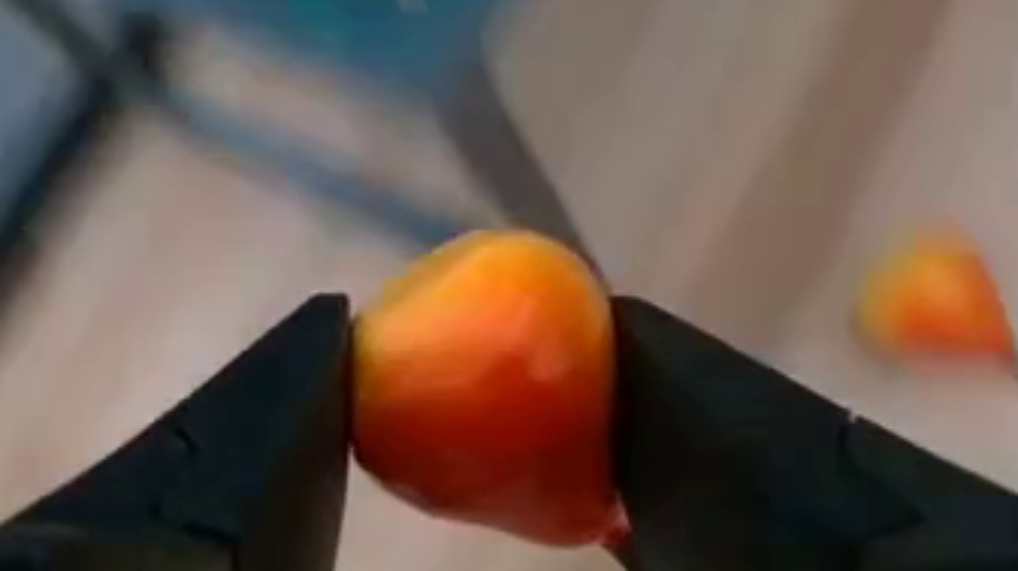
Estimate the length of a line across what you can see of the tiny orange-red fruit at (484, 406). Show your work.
True size ≈ 3.0 cm
Edges: (478, 234), (489, 524)
Size in the image = √((489 - 478)² + (524 - 234)²) = 290 px
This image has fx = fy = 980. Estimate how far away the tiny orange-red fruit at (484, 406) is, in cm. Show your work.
Depth = focal length × true size / size in the image = 980 × 3.0 / 290 = 10.1 cm
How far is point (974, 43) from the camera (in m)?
0.279
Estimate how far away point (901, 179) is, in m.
0.272
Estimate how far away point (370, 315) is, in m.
0.104
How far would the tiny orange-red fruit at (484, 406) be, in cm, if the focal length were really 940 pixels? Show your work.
Depth = focal length × true size / size in the image = 940 × 3.0 / 290 = 9.7 cm
